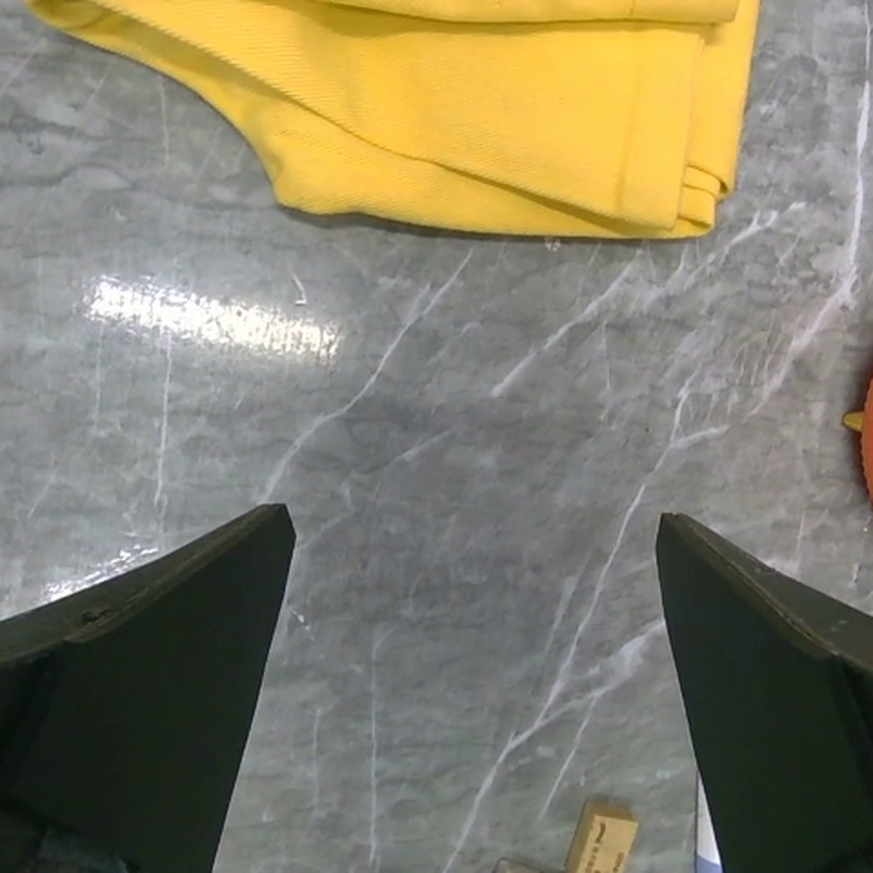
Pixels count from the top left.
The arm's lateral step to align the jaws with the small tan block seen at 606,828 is 5.1cm right.
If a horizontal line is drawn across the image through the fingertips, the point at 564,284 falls above it.
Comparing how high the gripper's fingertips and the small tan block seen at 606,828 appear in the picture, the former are higher.
